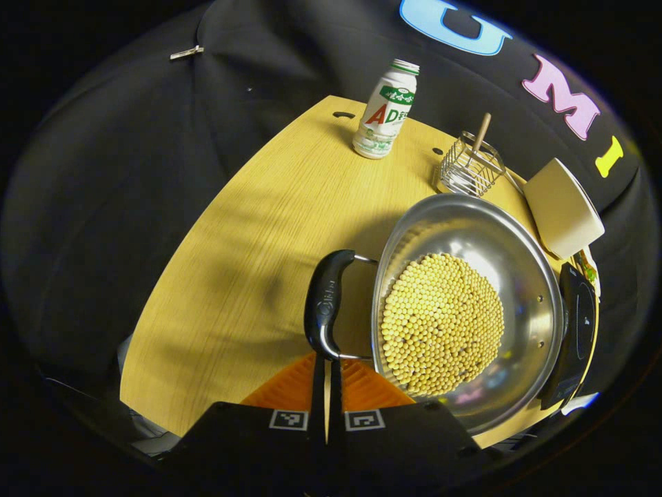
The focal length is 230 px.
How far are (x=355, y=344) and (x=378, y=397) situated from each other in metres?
0.109

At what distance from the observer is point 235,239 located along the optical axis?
0.213 m

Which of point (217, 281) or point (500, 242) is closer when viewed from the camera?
point (217, 281)

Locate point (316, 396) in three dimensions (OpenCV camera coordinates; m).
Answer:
(-0.006, 0.076, 0.079)

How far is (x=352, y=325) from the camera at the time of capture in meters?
0.193

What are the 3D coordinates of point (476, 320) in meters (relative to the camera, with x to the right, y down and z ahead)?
(0.176, 0.096, 0.211)

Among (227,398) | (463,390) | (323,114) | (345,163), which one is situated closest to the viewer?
(227,398)

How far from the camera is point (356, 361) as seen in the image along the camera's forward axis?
0.390 feet

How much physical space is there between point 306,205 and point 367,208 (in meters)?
0.077

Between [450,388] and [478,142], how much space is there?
0.401 m

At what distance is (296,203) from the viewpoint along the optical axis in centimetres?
25.2

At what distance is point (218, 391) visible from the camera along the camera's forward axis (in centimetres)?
13.5

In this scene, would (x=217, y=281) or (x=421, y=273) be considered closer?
(x=217, y=281)

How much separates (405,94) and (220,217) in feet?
0.945

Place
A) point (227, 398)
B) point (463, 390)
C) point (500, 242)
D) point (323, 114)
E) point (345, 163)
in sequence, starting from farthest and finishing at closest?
point (323, 114)
point (345, 163)
point (500, 242)
point (463, 390)
point (227, 398)

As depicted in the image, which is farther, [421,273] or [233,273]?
[421,273]

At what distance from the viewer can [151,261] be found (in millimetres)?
574

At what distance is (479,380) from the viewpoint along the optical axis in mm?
168

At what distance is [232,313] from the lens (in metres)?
0.176

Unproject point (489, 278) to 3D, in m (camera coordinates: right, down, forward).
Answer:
(0.218, 0.045, 0.244)

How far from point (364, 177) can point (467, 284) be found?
215mm

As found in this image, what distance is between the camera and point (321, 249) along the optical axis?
0.228m

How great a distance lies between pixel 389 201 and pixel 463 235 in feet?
0.362
